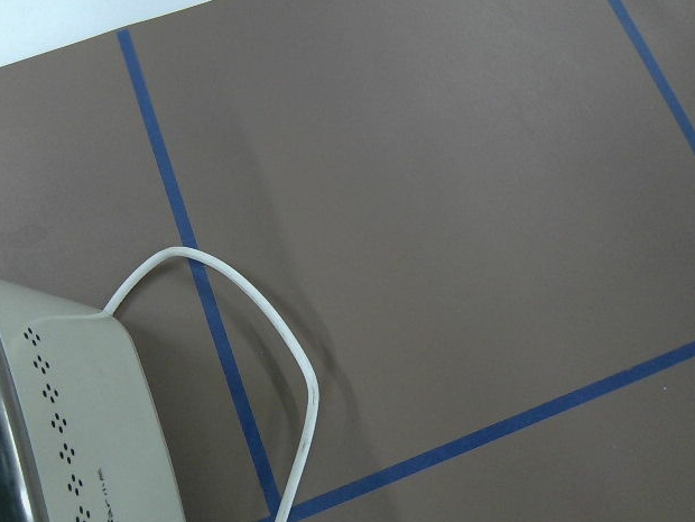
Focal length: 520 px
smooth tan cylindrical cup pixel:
Not in view.
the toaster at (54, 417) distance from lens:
0.22 m.
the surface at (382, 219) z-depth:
0.40 m.
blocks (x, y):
Not found.
